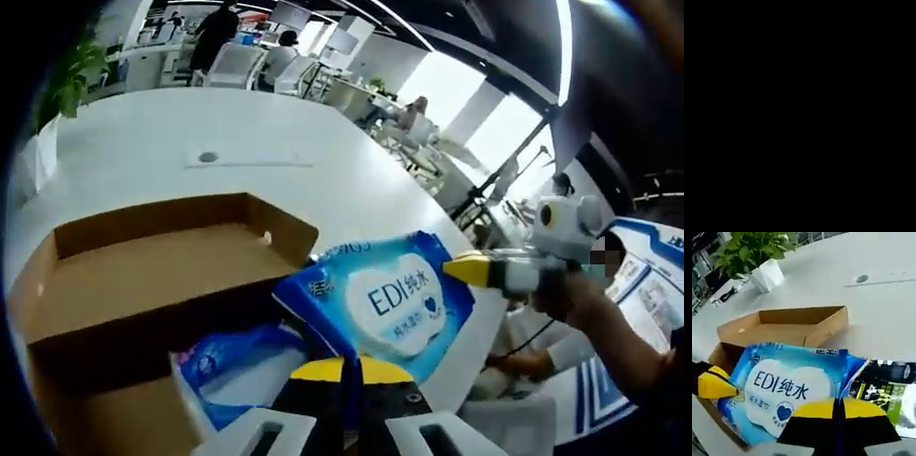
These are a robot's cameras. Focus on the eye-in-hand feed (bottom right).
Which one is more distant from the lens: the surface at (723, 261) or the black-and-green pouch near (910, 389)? the surface at (723, 261)
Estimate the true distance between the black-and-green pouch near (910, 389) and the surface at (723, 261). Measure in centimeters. 78.7 centimeters
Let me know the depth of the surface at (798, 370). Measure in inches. 6.6 inches
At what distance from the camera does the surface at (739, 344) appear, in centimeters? 38.0 centimeters
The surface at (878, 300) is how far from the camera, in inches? 15.0 inches
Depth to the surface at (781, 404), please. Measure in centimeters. 16.0 centimeters
